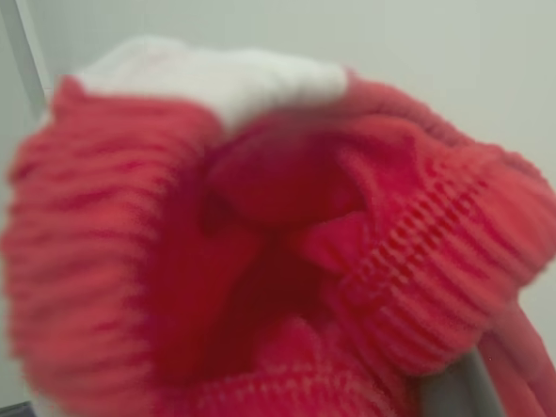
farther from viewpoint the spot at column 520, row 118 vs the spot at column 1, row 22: The spot at column 1, row 22
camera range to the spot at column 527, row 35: 15.8 inches
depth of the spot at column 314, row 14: 20.2 inches
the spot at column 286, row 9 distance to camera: 20.8 inches
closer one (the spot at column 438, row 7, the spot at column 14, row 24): The spot at column 438, row 7
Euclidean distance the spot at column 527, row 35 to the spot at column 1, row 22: 26.7 inches
